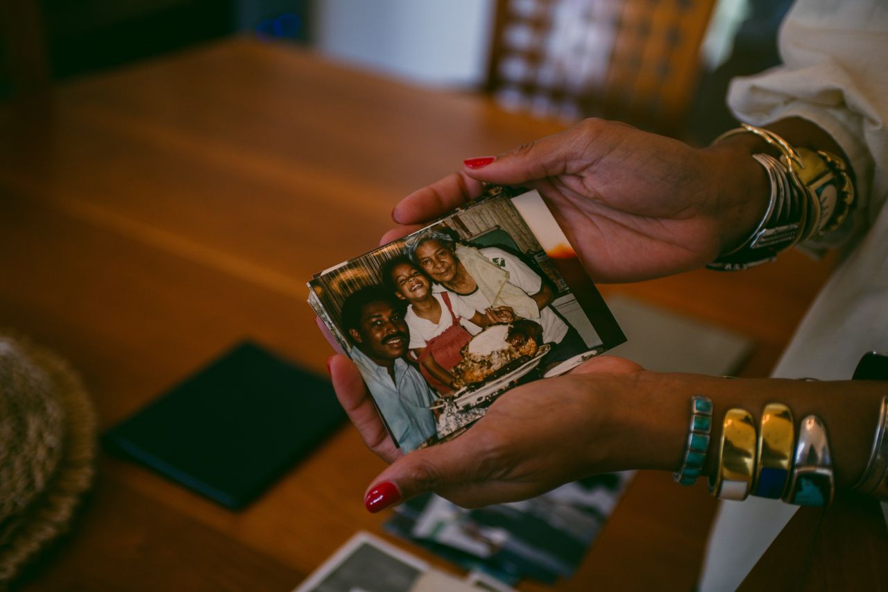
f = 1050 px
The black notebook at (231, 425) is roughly 11.3 centimetres across.
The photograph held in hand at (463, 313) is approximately 15.8 centimetres in width.
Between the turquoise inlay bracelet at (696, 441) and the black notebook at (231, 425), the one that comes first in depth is the turquoise inlay bracelet.
